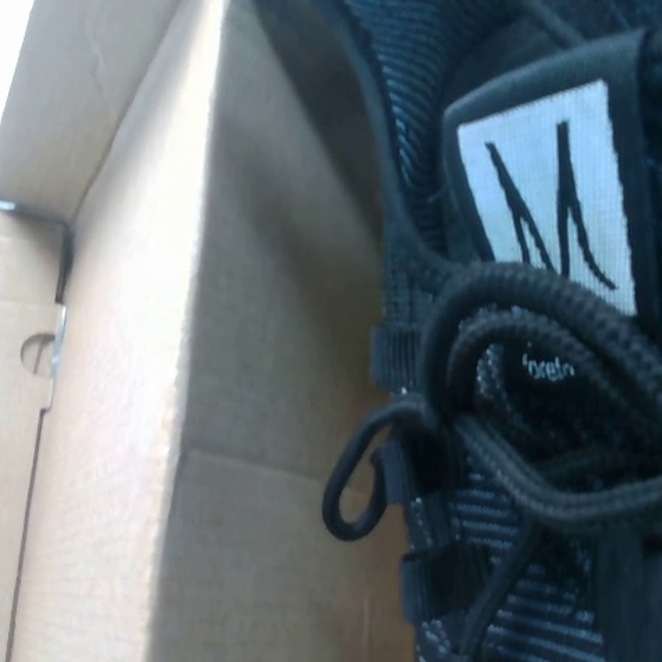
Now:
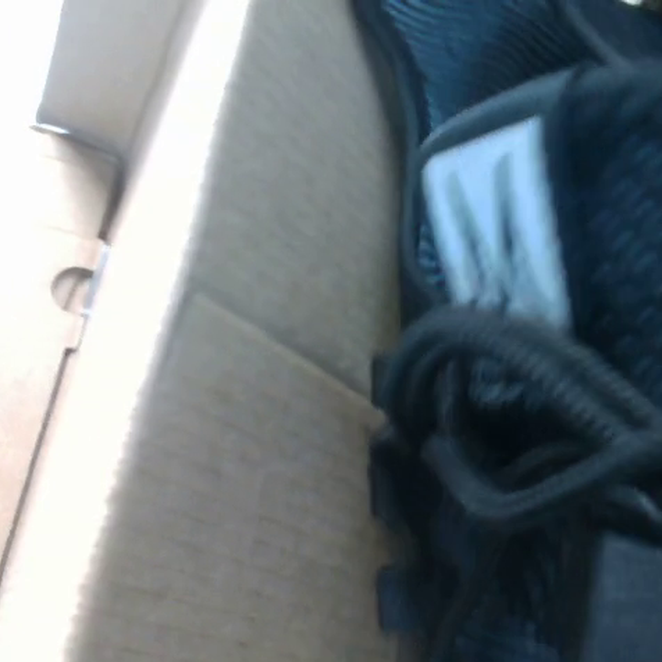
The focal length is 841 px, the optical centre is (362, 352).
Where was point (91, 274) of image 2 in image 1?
[53, 337]
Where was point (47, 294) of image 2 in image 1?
[17, 362]
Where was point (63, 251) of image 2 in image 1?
[25, 320]
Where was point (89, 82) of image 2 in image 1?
[30, 169]
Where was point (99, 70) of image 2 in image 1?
[39, 159]
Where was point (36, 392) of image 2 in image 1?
[20, 454]
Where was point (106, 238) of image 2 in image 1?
[63, 301]
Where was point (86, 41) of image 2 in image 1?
[25, 138]
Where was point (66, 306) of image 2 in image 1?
[35, 370]
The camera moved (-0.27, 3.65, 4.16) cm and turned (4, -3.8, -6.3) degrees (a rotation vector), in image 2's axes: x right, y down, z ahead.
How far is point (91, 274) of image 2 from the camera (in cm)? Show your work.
In image 1: (53, 337)
Lens distortion: small
Corrected for the turn = (53, 337) rotated by (-4, 3.8, 6.3) degrees = (115, 365)
Parallax in y = 365 - 274 = 91 px
Pixels from centre = 365 - 352 = 13 px
Depth = (focal length * move down - pixels from centre * move ahead) / parallax = (841 * 3.65 - 13 * 4.16) / 91 = (3069.65 - 54.08) / 91 = 3015.57 / 91 = 33.1 cm
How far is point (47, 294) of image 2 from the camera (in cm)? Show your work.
In image 1: (17, 362)
Lens distortion: small
Corrected for the turn = (17, 362) rotated by (-4, 3.8, 6.3) degrees = (78, 386)
Parallax in y = 386 - 294 = 92 px
Pixels from centre = 386 - 352 = 34 px
Depth = (focal length * move down - pixels from centre * move ahead) / parallax = (841 * 3.65 - 34 * 4.16) / 92 = (3069.65 - 141.44) / 92 = 2928.21 / 92 = 31.8 cm
